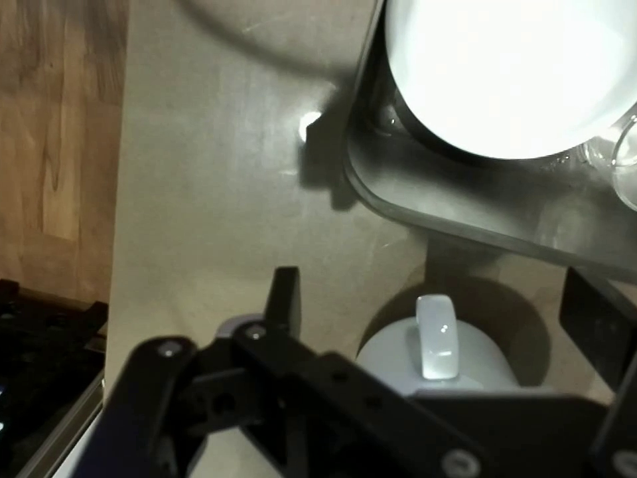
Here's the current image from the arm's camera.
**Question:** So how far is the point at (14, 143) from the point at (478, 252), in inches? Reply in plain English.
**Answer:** The point at (14, 143) and the point at (478, 252) sit about 53.2in from each other.

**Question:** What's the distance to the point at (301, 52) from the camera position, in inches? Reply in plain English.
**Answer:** Seen from the camera, the point at (301, 52) lies at a depth of 7.6in.

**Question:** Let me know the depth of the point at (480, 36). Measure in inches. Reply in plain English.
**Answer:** The point at (480, 36) is at a depth of 11.3in.

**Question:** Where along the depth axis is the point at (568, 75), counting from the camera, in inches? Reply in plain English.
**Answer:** The distance between the lens and the point at (568, 75) is 11.3in.

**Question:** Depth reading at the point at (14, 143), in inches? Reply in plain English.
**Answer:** The point at (14, 143) is at a depth of 49.4in.

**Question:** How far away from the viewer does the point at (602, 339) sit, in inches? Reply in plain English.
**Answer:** Seen from the camera, the point at (602, 339) lies at a depth of 5.2in.

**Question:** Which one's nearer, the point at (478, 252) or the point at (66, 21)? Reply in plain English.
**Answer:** Between the point at (478, 252) and the point at (66, 21), the lens is nearest to the point at (478, 252).

